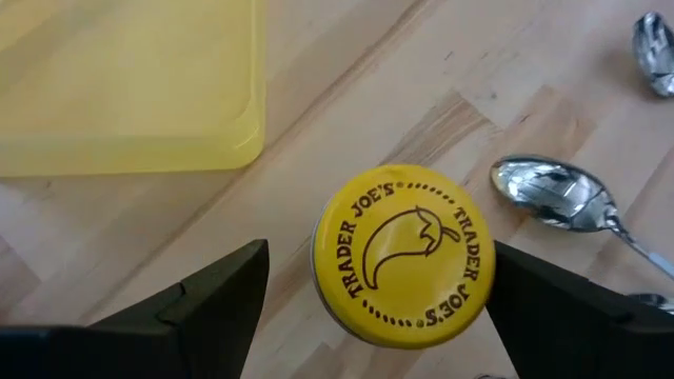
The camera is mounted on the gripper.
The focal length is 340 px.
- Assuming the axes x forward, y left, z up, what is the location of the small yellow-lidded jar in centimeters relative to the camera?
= (8.5, -1.6, -1.7)
